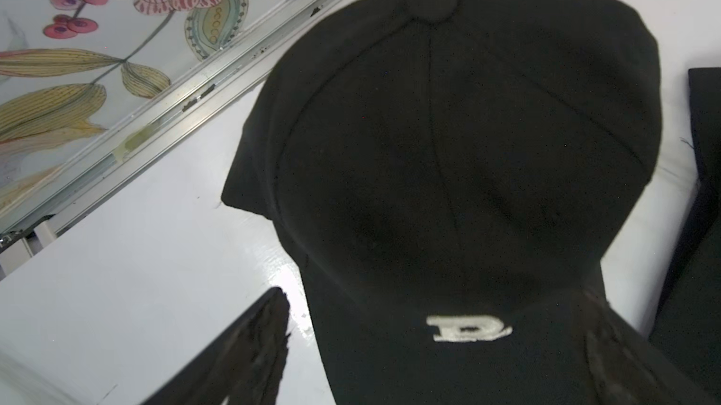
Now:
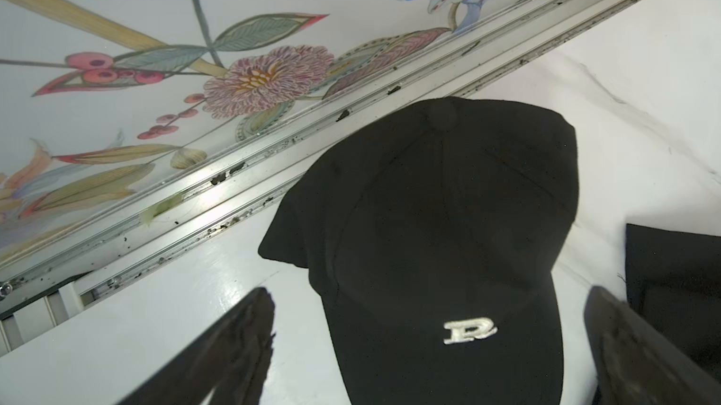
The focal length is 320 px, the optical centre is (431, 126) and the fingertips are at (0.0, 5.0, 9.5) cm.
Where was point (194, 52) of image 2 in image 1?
out of view
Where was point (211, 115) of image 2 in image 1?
[133, 6]
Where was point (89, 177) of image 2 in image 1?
[21, 99]
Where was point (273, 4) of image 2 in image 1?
out of view
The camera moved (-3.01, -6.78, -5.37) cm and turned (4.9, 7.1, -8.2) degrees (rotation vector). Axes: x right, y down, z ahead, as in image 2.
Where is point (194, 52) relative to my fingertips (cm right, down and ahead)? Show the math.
Match in image 1: out of view, so can't triangulate
Estimated depth ≈ 15.9 cm
Right of the camera ≈ -11.8 cm
Down from the camera ≈ -3.5 cm
From the fingertips = (right, down, depth) - fingertips = (-11.8, -3.5, 15.9) - (0.0, 5.0, 9.5) = (-11.8, -8.5, 6.4) cm
If I closed now, would that point be between the fingertips? no
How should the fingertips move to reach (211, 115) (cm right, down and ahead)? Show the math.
Match in image 1: (133, 6)
Lens distortion: small
With the camera's turn undone = (133, 6) rotated by (-4.9, -7.1, 8.2) degrees = (84, -25)
Disparity in y = -25 - 115 = -140 px
Pixels from centre = -25 - 126 = -151 px
Depth = (focal length * move down - pixels from centre * move ahead) / disparity = (320 * (-6.78) - (-151) * (-5.37)) / (-140) = (-2169.6 - 810.87) / (-140) = -2980.47 / (-140) = 21.3 cm
Right of the camera = (x - centre x) * depth / focal length = (211 - 431) * 21.3 / 320 = -14.6 cm
Down from the camera = (y - centre y) * depth / focal length = (115 - 126) * 21.3 / 320 = -0.7 cm
From the fingertips = (right, down, depth) - fingertips = (-14.6, -0.7, 21.3) - (0.0, 5.0, 9.5) = (-14.6, -5.7, 11.8) cm
If I closed now, would that point be between the fingertips? no
